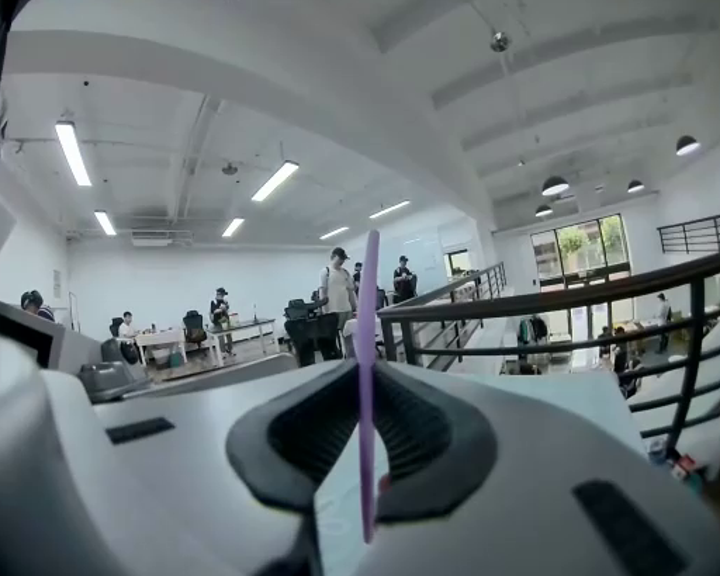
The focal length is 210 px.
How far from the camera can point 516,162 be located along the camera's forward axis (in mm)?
3627

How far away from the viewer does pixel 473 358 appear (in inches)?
85.23

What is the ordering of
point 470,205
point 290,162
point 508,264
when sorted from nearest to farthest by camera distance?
point 290,162
point 470,205
point 508,264

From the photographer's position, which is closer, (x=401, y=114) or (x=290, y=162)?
(x=401, y=114)

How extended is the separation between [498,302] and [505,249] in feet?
19.658

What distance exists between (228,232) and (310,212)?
7.676 feet

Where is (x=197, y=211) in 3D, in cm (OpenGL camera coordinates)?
(-383.5, 168.6, -412.6)

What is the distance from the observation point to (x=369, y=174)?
4246mm

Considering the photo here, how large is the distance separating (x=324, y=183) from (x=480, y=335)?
416.8cm

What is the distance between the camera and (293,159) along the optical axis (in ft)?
10.725

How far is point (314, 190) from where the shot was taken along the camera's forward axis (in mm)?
4553

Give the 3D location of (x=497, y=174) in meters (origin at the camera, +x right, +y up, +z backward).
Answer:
(3.339, 2.692, -4.129)

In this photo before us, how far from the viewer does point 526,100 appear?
2.031 m

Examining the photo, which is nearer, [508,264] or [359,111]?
[359,111]

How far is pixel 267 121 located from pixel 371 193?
3.303 meters

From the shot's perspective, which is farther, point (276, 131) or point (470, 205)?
point (470, 205)

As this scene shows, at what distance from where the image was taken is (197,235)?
4452 millimetres

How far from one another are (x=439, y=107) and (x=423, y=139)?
45.67 inches

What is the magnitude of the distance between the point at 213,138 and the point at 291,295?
449.1 centimetres

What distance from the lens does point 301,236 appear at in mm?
6241

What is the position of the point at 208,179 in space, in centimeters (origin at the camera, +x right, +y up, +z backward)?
(-280.0, 190.6, -313.5)

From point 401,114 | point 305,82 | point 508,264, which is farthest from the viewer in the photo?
point 508,264

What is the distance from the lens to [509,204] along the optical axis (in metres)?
5.063
